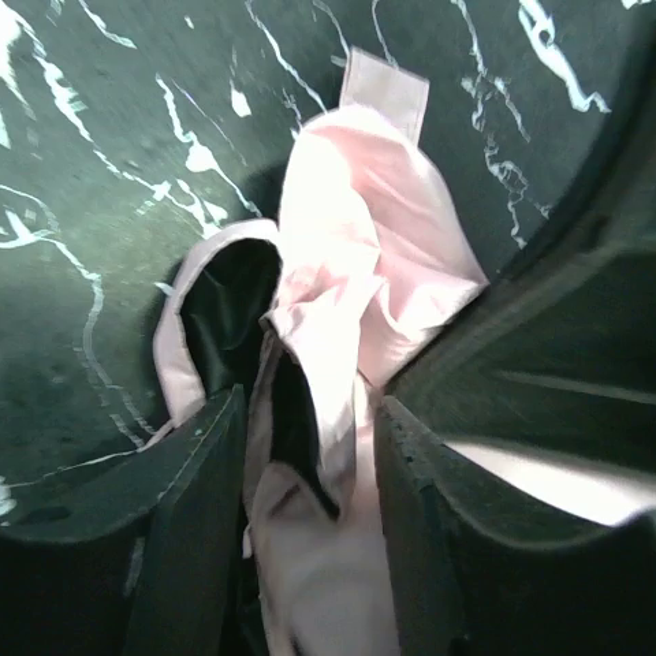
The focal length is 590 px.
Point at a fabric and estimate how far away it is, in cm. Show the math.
Location: (379, 265)
Opposite edges: (258, 569), (378, 67)
Apparent size = sqrt((378 - 258)^2 + (569 - 67)^2) = 516 px
Real size: about 15.2 cm
Depth = focal length * real size / apparent size = 590 * 15.2 / 516 = 17.4 cm
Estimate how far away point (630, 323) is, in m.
0.126
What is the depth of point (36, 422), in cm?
15.3
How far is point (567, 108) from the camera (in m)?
0.223
